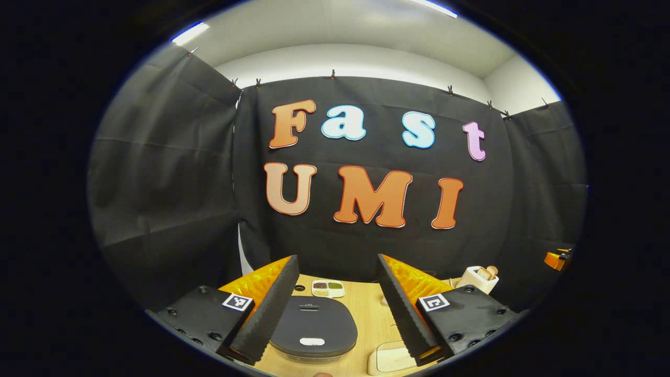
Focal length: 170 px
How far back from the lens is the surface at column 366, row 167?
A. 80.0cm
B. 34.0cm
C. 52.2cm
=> A
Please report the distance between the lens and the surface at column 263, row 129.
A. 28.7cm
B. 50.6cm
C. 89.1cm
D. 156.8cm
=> C
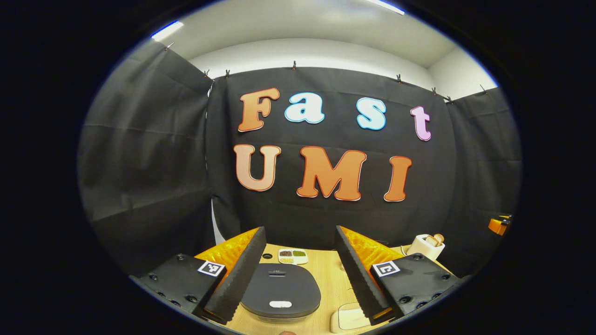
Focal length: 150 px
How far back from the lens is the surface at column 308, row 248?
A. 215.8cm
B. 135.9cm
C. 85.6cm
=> C
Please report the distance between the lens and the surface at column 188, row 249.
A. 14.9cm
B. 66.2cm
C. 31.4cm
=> B
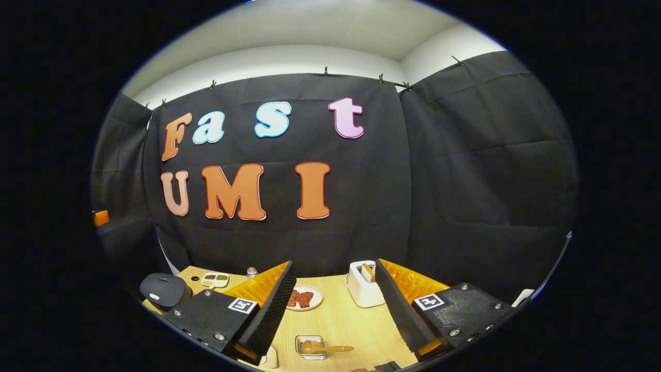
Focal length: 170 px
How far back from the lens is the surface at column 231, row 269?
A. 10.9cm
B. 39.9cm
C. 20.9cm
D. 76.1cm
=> D
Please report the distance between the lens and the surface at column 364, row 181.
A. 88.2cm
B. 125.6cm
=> A
